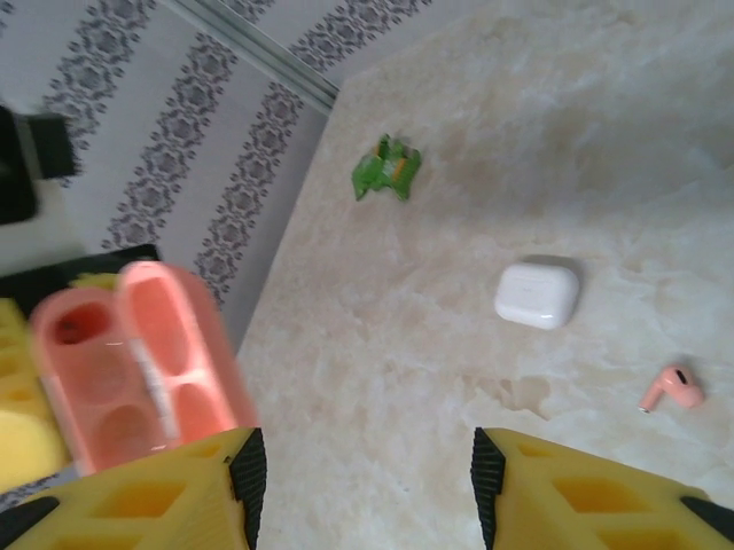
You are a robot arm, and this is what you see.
Now find how far the point at (582, 399) is from the point at (422, 77). Use cm. Leave out the unit.
=> 45.9
Now find how far the point at (12, 423) is from the point at (411, 53). Use cm. Leave out the unit.
=> 65.3
Now find how far the point at (418, 520) is from the point at (80, 430). Use cm. Leave out the unit.
=> 30.1
Estimate how far from the lens the point at (12, 423) is. Use cm. Leave out the unit.
=> 10.4
Determine whether the point at (80, 430) is positioned at a distance of less than 7 centimetres from the camera. True or false?
=> False
Depth reading at the point at (59, 292), in cm? Leave out the unit.
=> 15.8
